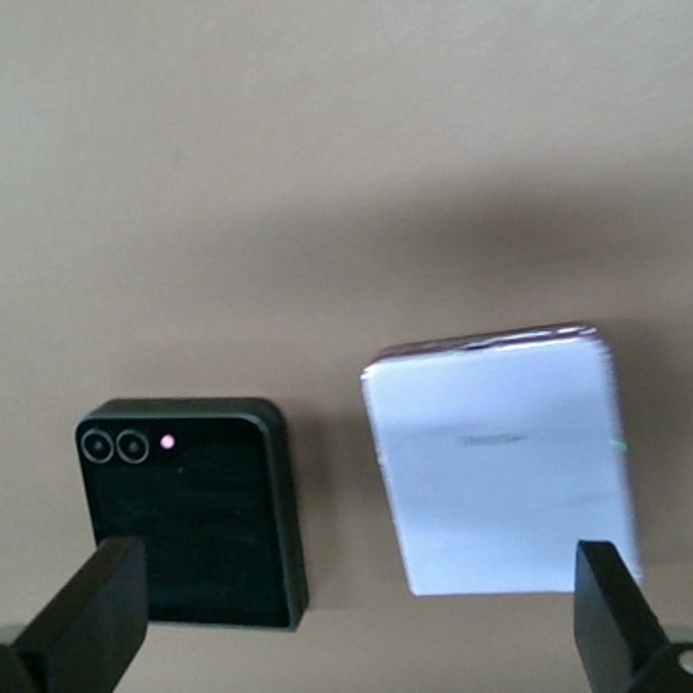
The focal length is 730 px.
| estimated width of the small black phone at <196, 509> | 2.9 inches. |
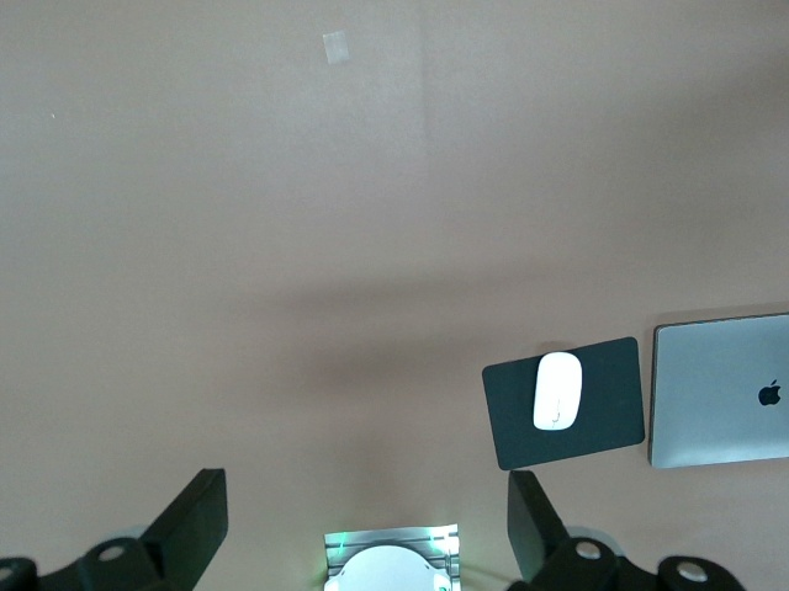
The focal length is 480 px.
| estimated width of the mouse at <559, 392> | 2.4 inches. |
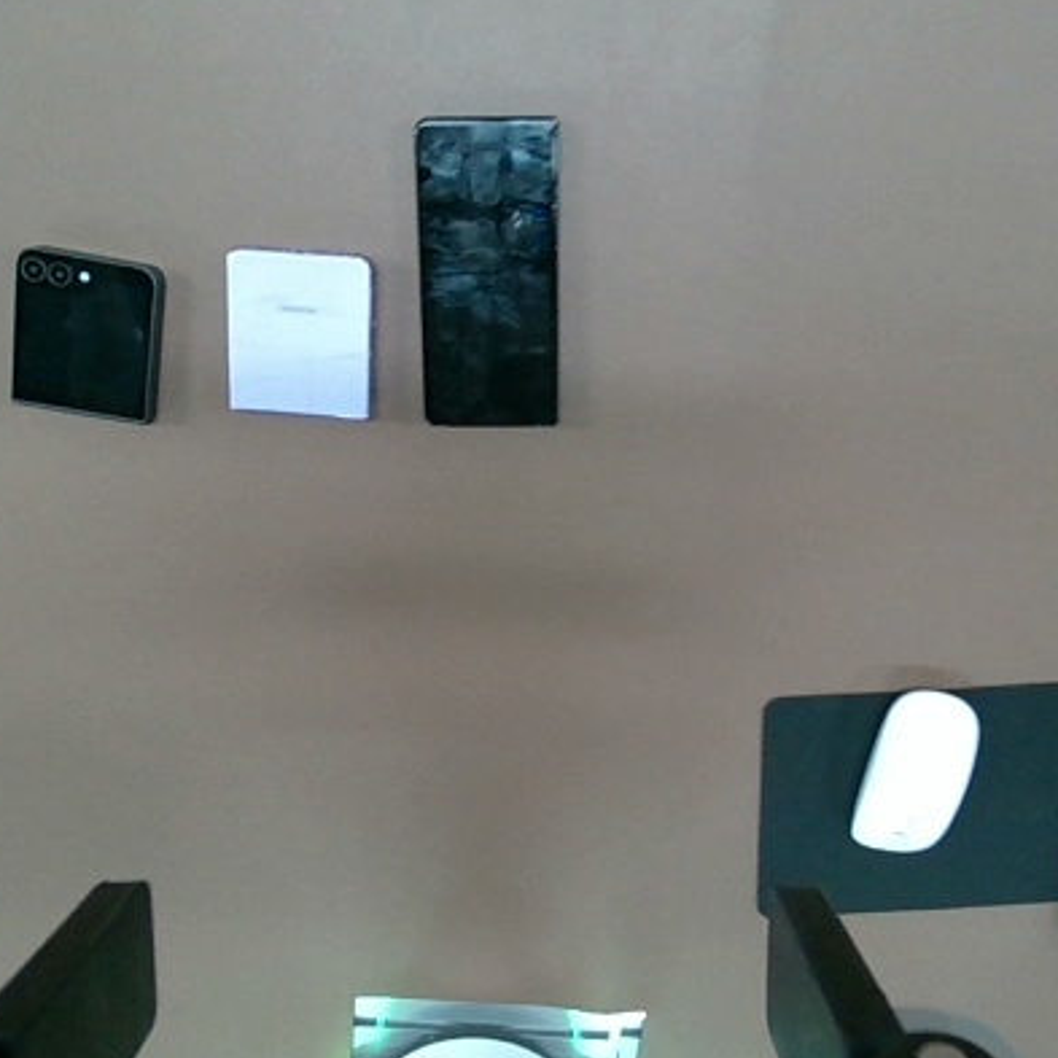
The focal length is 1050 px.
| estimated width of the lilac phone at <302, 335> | 3.0 inches. |
